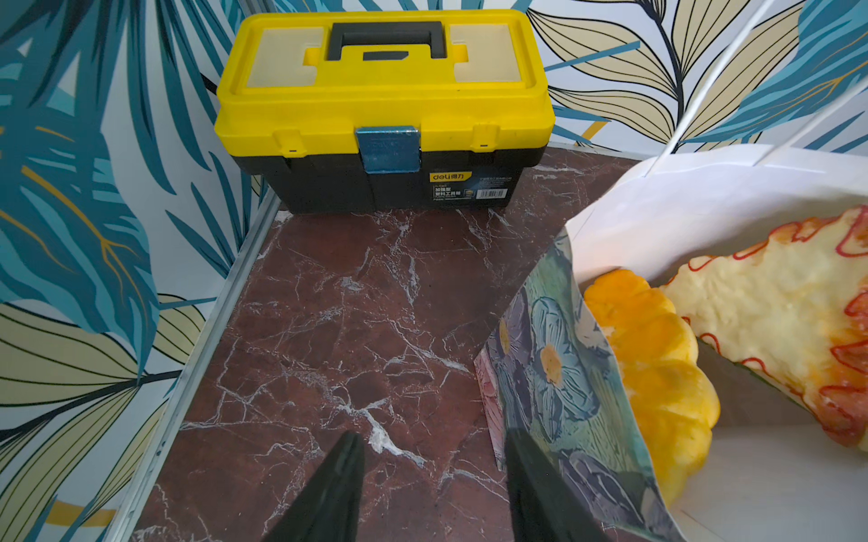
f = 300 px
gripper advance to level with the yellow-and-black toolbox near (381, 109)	0.277 m
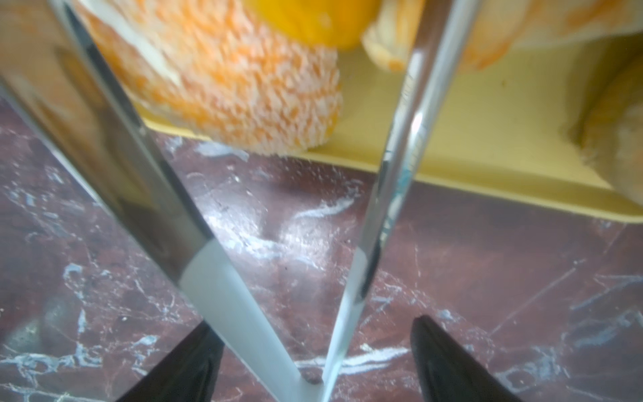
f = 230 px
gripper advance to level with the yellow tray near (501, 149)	0.041 m
